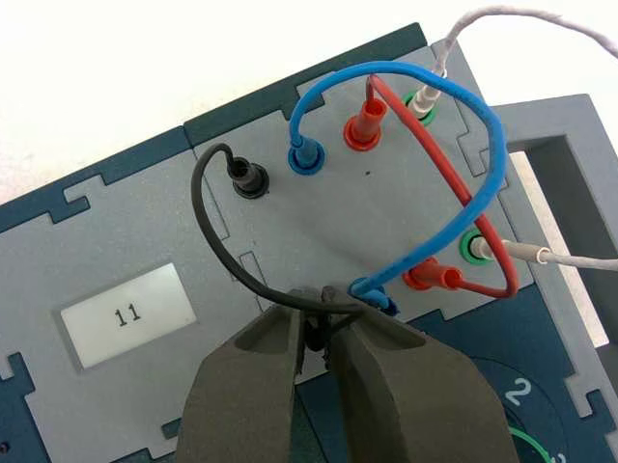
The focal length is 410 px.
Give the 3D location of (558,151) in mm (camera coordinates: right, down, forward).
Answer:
(97, -31, 165)

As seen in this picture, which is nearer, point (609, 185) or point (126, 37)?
point (609, 185)

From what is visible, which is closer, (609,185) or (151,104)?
(609,185)

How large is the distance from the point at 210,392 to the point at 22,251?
12.8 centimetres

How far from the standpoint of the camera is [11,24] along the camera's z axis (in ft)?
0.71

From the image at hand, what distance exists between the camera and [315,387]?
0.514 feet

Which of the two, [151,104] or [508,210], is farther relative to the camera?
[151,104]

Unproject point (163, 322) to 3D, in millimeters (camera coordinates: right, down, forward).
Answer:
(-57, 36, 157)

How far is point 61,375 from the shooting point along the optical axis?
0.507 ft

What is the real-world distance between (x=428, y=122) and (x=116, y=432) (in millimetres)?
170

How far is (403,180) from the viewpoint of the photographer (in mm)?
160

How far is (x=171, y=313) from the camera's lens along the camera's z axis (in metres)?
0.16

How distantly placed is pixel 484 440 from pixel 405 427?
0.046 feet

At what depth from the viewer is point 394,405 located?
72 mm

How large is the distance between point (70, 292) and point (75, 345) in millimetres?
21

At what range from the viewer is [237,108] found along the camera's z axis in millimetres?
159

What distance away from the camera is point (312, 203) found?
15.9 centimetres
